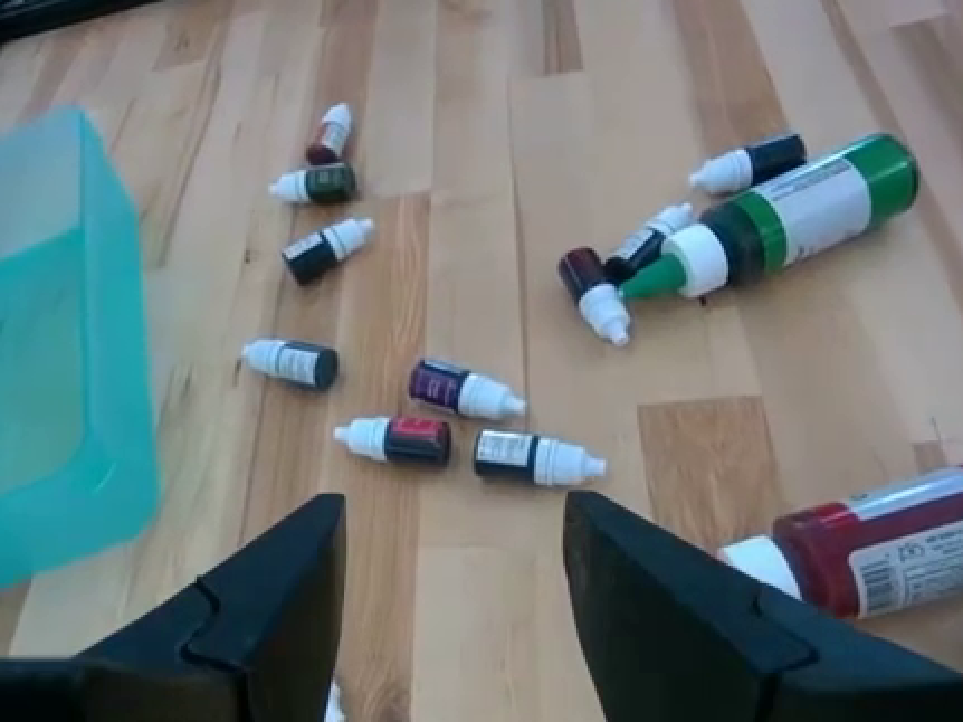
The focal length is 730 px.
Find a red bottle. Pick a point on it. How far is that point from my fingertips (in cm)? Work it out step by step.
Where the fingertips would meet: pixel (460, 529), depth ≈ 11.0 cm
Red bottle: pixel (897, 548), depth ≈ 20.7 cm
Ahead = object depth - fingertip depth = 20.7 - 11.0 = 9.7 cm
Right of the fingertips ≈ 13.5 cm
Down from the fingertips ≈ 2.3 cm
Total distance = √(ahead² + right² + down²) = √(9.7² + 13.5² + 2.3²) = 16.8 cm
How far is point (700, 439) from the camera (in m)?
0.274
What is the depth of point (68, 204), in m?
0.438
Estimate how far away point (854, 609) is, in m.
0.211
